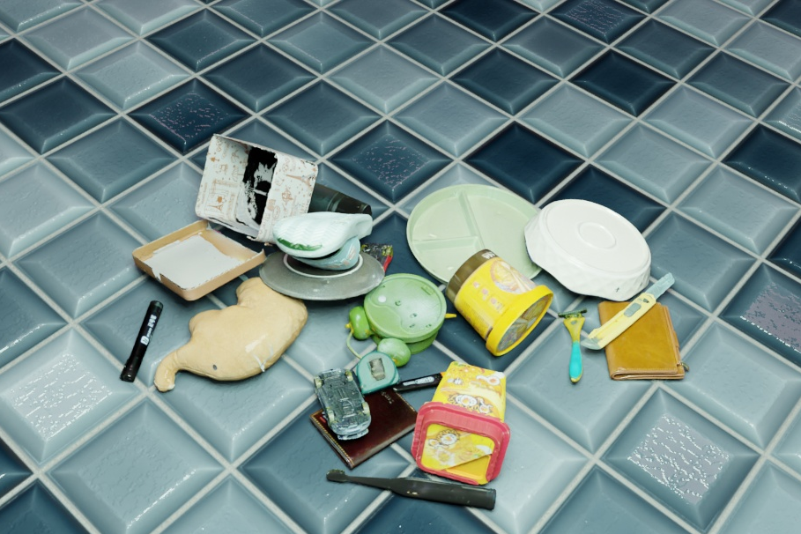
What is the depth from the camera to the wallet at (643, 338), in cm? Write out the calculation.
Edge pixels: (603, 349), (679, 349)
True size parallel to the image plane ≈ 11.0 cm
Size in pixels = 679 - 603 = 76 px
Focal length ≈ 810 px
Distance = focal length * true size / size in pixels = 810 * 11.0 / 76 = 117.2 cm
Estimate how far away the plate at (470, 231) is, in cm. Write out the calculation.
Edge pixels: (411, 213), (537, 213)
True size parallel to the image plane ≈ 20.0 cm
Size in pixels = 537 - 411 = 126 px
Distance = focal length * true size / size in pixels = 810 * 20.0 / 126 = 128.6 cm
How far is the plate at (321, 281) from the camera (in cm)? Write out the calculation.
Edge pixels: (258, 275), (384, 276)
True size parallel to the image plane ≈ 18.0 cm
Size in pixels = sqrt((384 - 258)^2 + (276 - 275)^2) = 126 px
Distance = focal length * true size / size in pixels = 810 * 18.0 / 126 = 115.7 cm
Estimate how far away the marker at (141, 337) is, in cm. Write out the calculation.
Edge pixels: (159, 301), (126, 381)
True size parallel to the image plane ≈ 12.1 cm
Size in pixels = sqrt((159 - 126)^2 + (381 - 301)^2) = 87 px
Distance = focal length * true size / size in pixels = 810 * 12.1 / 87 = 112.7 cm
